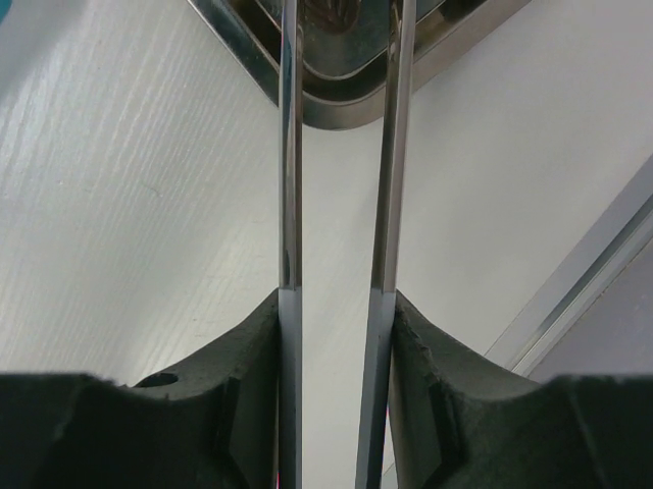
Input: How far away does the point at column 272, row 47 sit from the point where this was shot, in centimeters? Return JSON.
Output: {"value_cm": 17.4}
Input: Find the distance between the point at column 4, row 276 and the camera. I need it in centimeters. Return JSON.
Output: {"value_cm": 21.4}
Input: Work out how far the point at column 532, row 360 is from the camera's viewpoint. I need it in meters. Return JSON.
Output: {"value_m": 0.288}
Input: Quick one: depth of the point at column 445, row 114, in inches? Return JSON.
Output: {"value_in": 7.9}
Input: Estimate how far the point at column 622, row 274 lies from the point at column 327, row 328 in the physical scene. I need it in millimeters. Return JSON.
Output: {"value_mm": 195}
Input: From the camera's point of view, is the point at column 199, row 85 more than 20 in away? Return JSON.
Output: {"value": false}
